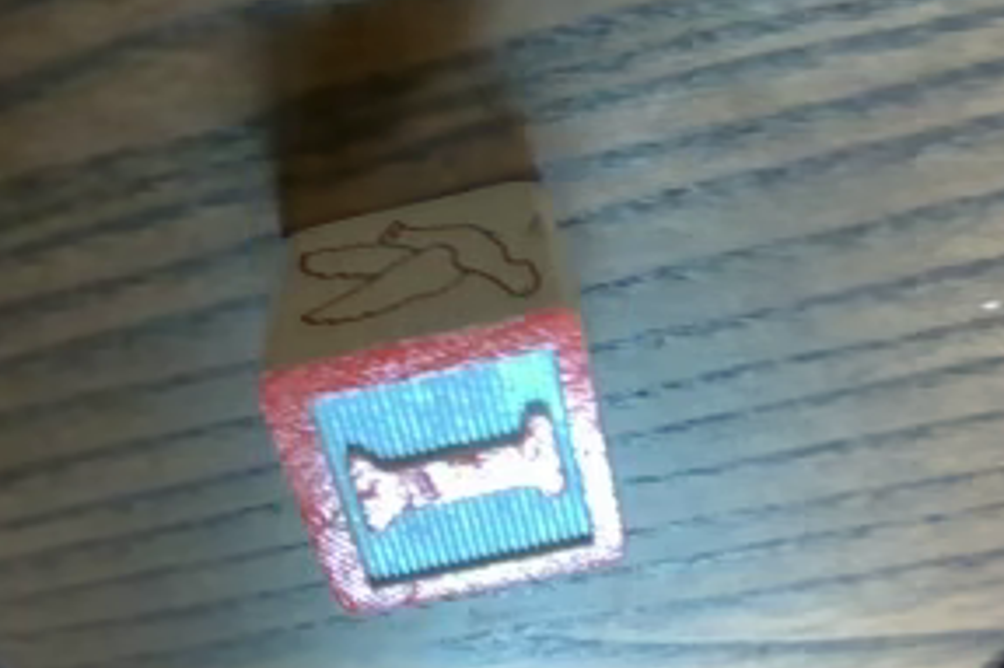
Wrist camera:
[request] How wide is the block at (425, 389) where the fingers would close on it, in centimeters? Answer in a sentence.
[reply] The width across the block at (425, 389) works out to 3.0 centimeters.
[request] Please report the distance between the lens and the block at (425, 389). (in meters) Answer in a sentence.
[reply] The block at (425, 389) appears at a camera distance of 0.103 meters.
